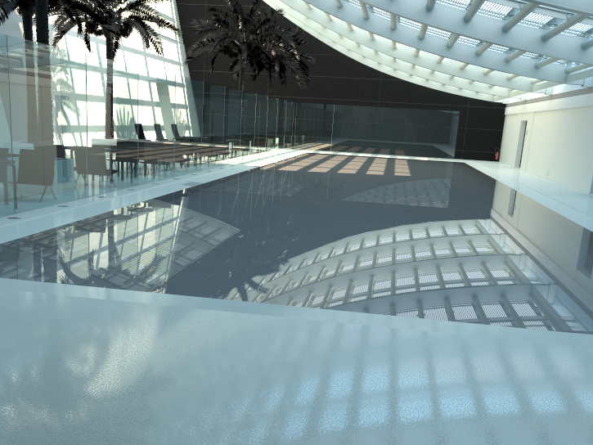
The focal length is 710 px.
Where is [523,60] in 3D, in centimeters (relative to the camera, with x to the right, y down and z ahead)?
(730, -511, 2431)

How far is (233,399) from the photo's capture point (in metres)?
4.27

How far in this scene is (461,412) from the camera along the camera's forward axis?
4316 mm

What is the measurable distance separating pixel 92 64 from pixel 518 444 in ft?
39.7

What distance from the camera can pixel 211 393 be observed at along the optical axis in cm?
436

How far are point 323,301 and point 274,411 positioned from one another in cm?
299

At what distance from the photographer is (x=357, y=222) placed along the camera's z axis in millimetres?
13187

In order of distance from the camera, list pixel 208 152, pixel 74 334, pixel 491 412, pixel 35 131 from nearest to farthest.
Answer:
pixel 491 412 < pixel 74 334 < pixel 35 131 < pixel 208 152

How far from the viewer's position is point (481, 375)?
198 inches

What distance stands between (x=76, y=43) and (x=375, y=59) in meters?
14.8

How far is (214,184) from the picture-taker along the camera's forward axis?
1882cm

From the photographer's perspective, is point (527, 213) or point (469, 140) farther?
point (469, 140)

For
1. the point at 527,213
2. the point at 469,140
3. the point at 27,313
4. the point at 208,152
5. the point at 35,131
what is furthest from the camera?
the point at 469,140

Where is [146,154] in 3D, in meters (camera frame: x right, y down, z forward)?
(-3.60, -1.61, 17.31)

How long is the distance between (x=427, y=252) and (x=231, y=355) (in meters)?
5.79

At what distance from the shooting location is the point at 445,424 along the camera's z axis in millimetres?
4123

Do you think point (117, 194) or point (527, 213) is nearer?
point (117, 194)

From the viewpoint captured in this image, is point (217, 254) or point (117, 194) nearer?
point (217, 254)

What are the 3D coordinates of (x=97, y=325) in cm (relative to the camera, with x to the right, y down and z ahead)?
(-160, 82, 561)

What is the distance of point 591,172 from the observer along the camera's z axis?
22.8 metres

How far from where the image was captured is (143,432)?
3724mm

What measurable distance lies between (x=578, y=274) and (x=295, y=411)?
6413 mm

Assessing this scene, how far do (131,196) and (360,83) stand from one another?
30.5 metres
